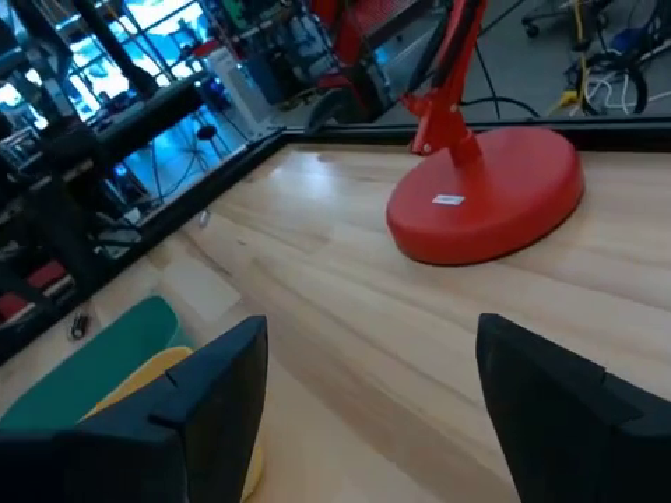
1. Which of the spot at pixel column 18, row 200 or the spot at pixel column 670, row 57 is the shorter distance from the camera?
the spot at pixel column 18, row 200
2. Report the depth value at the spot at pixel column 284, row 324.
around 36.6 centimeters
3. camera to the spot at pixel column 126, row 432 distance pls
around 5.6 centimeters
